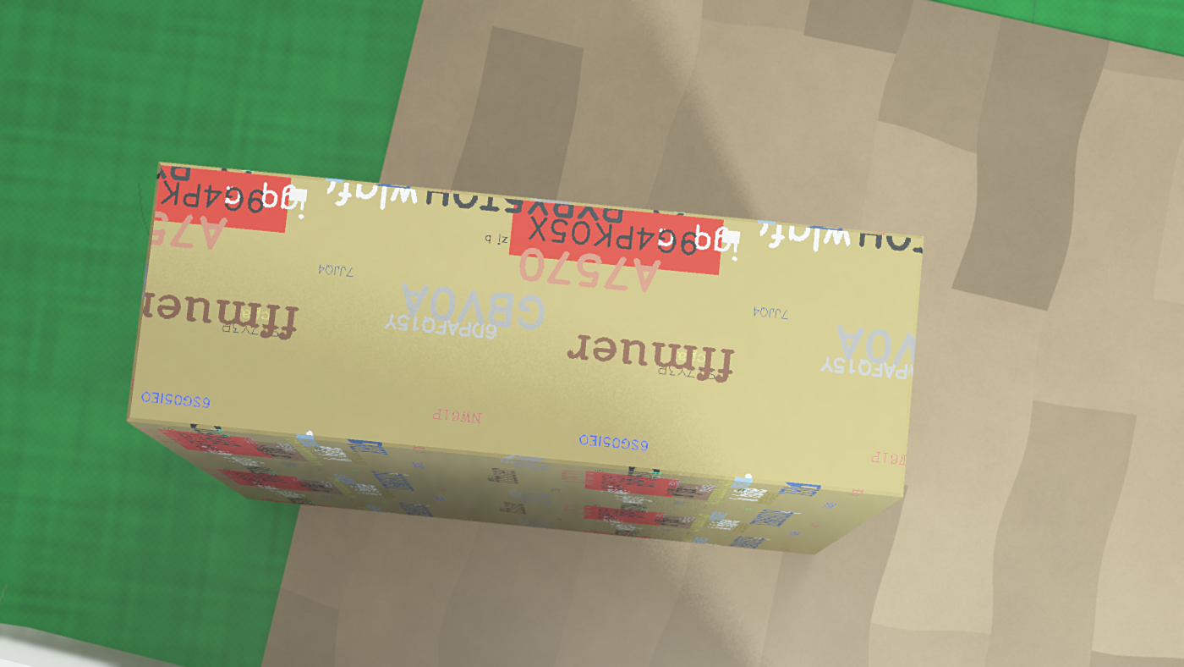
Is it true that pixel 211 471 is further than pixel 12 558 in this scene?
No

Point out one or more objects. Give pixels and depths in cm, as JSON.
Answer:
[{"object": "box", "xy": [527, 358], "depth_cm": 56.6}]

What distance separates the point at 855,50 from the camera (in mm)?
794

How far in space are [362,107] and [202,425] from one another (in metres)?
0.246

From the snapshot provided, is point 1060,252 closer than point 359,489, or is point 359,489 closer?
point 359,489

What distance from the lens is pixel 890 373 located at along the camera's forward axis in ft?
1.857

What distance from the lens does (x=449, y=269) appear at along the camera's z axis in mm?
569

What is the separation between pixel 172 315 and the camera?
0.567m

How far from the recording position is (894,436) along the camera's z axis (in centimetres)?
56.4

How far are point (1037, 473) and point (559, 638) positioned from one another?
0.501ft

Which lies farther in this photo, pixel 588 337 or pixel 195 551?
pixel 195 551

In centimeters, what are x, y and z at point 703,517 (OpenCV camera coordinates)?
(2.9, 4.8, 67.2)

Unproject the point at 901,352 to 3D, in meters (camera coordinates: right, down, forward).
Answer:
(0.069, 0.004, 0.567)

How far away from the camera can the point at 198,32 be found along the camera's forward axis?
2.608ft

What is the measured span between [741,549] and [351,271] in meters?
0.239

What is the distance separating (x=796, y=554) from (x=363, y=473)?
0.589ft

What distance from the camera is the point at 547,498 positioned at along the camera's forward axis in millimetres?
662

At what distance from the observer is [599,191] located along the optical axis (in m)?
0.787
